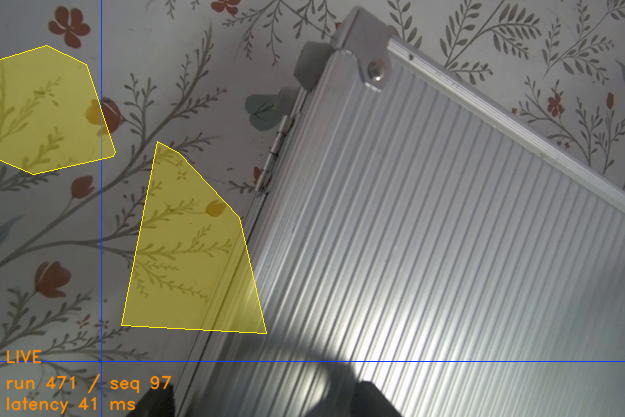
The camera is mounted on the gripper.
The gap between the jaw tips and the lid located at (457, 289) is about 7.1cm.
